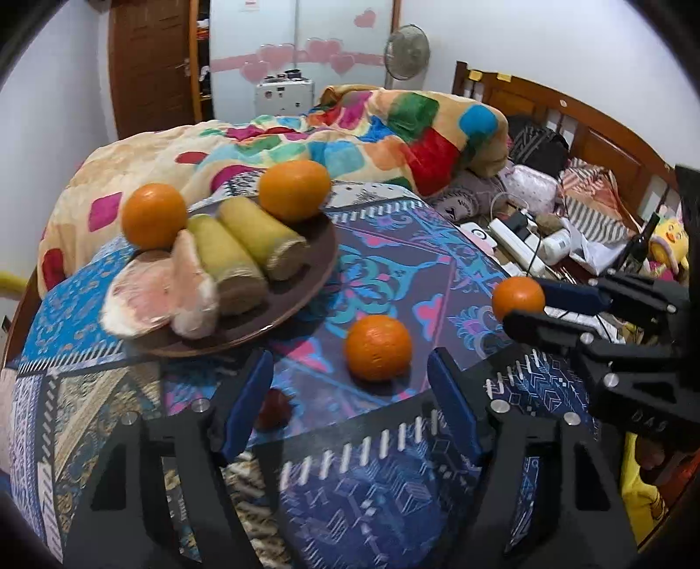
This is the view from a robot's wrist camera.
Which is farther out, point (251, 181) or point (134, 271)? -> point (251, 181)
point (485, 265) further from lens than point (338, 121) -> No.
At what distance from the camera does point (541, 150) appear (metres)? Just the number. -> 0.720
